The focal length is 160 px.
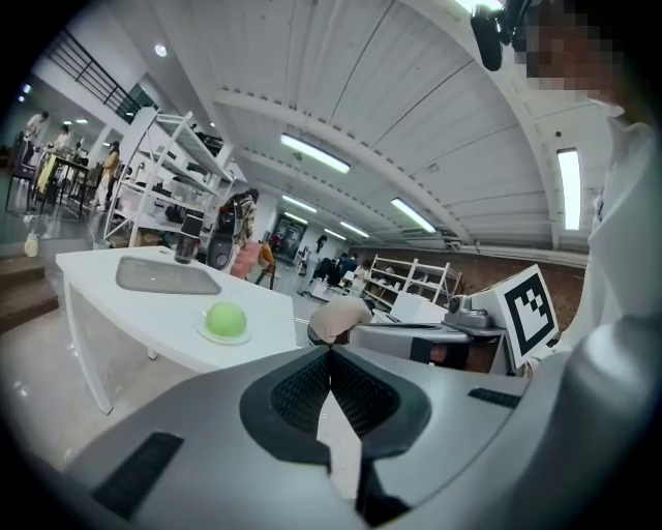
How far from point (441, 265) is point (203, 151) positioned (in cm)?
534.6

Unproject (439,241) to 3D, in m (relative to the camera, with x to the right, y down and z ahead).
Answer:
(2.741, -0.662, 3.432)

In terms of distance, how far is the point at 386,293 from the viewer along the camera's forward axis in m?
4.47

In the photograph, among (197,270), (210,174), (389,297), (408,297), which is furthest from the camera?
(389,297)

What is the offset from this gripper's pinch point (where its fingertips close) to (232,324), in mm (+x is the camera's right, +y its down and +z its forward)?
(-238, 80, 215)

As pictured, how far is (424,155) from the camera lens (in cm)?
168.1

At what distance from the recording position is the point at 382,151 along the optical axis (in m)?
1.98

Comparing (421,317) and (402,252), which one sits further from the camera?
(402,252)

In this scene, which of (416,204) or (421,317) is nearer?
(421,317)

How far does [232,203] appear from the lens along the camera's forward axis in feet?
5.19

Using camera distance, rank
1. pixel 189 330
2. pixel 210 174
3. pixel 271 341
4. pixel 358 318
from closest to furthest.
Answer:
pixel 189 330
pixel 271 341
pixel 358 318
pixel 210 174

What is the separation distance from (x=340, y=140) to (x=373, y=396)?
263.3 cm

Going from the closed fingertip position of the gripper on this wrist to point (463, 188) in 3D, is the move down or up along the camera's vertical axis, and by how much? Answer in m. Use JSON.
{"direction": "up", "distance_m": 1.278}

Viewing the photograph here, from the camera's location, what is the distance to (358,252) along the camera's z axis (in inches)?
212.47

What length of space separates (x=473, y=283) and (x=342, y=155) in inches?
145.28

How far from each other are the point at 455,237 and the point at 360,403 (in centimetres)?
427.9

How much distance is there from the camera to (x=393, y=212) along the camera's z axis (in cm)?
383.7

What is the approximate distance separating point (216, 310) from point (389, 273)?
464.1 centimetres

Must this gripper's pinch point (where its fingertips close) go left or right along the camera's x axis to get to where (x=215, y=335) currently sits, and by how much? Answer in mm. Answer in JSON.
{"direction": "left", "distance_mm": 274}

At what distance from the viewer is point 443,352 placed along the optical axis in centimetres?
10.2

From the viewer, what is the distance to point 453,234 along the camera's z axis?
10.273 feet

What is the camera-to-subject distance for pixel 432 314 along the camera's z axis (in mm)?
1101

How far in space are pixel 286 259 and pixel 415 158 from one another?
4284mm

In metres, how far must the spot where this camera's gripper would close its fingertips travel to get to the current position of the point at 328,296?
4.03

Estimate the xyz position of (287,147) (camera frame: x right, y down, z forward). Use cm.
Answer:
(-87.8, -249.7, 271.2)

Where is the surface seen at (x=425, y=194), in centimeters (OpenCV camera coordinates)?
(168.8, -130.3, 235.2)

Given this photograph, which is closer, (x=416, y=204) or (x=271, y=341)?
(x=271, y=341)
